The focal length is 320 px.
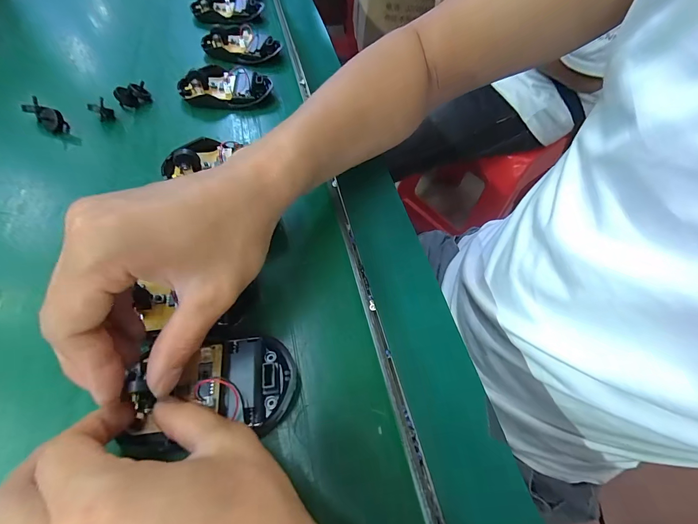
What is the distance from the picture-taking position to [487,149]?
736mm

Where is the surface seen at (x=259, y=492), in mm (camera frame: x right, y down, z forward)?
(-34, 86, 120)

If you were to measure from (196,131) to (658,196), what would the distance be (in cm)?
38.3

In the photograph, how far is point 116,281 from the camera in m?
0.13

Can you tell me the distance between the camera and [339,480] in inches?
7.17

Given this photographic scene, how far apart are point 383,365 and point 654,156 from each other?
185 mm

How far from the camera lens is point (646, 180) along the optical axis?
0.17m

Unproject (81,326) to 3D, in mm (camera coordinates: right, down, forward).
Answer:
(-108, 26, 130)

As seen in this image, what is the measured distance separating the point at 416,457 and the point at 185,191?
7.32 inches

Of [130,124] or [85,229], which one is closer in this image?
[85,229]

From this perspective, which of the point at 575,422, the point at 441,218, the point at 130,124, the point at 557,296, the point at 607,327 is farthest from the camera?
the point at 441,218

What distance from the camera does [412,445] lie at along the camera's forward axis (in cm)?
18.6

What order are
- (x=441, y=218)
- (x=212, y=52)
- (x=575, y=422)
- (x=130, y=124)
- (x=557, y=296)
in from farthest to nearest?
(x=441, y=218) > (x=212, y=52) > (x=130, y=124) > (x=575, y=422) > (x=557, y=296)

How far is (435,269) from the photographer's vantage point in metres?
0.45

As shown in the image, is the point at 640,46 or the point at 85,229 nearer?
the point at 85,229

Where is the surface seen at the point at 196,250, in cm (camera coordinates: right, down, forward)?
(-6.7, -0.5, 14.1)

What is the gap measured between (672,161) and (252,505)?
238mm

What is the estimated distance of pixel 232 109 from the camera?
1.098ft

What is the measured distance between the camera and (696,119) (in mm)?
146

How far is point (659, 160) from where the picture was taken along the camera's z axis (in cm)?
16.0

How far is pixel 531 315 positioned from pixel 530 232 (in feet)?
0.23

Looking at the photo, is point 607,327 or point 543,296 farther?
point 543,296

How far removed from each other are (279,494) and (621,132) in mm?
250
